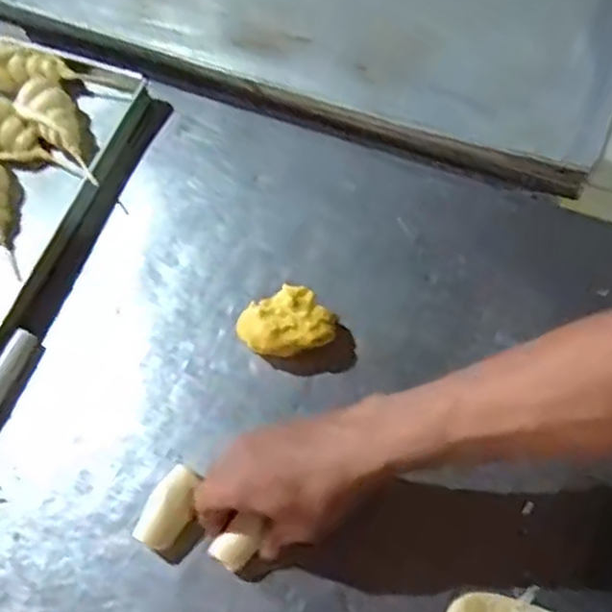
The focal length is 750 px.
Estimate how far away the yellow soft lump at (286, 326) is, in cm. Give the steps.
Endpoints: (235, 323), (338, 322)
Actual size ≈ 8.1 cm
Size in pixels = √((338 − 235)² + (323 − 322)²) = 103 px
Depth = focal length × actual size / size in pixels = 750 × 8.1 / 103 = 59.0 cm
